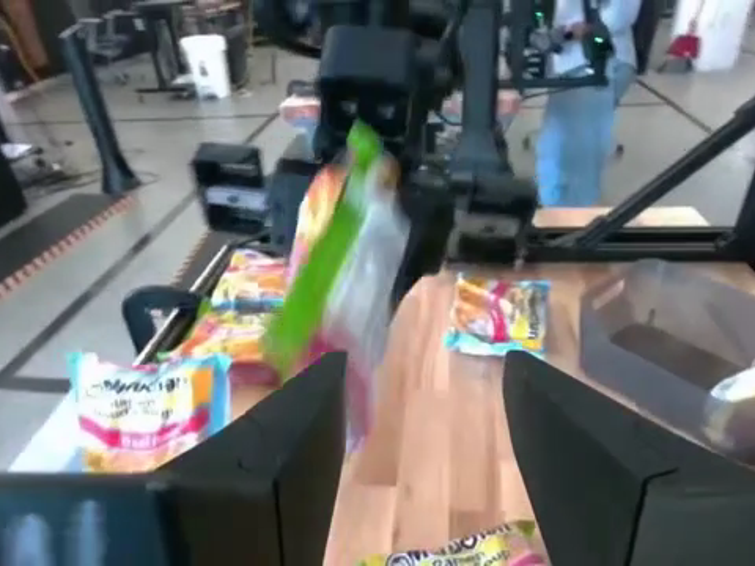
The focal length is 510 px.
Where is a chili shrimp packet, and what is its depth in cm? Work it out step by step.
Pixel: (500, 307)
Edge pixels: (452, 313), (546, 320)
Size in pixels = √((546 − 452)² + (320 − 313)²) = 94 px
Physical size ≈ 10.5 cm
Depth = focal length × physical size / size in pixels = 510 × 10.5 / 94 = 57.0 cm
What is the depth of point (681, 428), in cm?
45.9
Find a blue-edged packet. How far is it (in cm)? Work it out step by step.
Pixel: (151, 407)
Edge pixels: (76, 412), (230, 412)
Size in pixels = 230 − 76 = 154 px
Physical size ≈ 12.2 cm
Depth = focal length × physical size / size in pixels = 510 × 12.2 / 154 = 40.4 cm
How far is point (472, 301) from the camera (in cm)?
58.9
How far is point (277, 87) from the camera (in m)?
5.55
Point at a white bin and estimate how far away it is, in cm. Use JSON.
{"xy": [203, 47], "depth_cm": 518.9}
